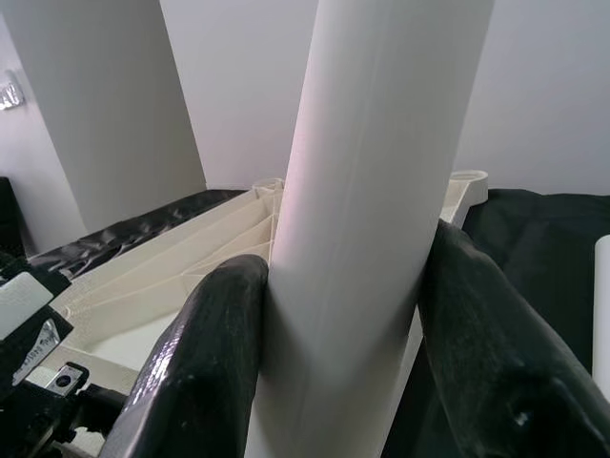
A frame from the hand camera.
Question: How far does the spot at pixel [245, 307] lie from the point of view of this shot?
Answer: around 0.071 meters

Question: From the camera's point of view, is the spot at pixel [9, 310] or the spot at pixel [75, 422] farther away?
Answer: the spot at pixel [75, 422]

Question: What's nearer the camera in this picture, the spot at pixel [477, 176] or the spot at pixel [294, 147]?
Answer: the spot at pixel [294, 147]

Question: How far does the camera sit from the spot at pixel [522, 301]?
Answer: around 0.062 meters

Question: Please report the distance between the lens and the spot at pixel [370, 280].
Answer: around 0.073 meters

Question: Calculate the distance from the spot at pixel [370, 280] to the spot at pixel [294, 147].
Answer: around 0.031 meters

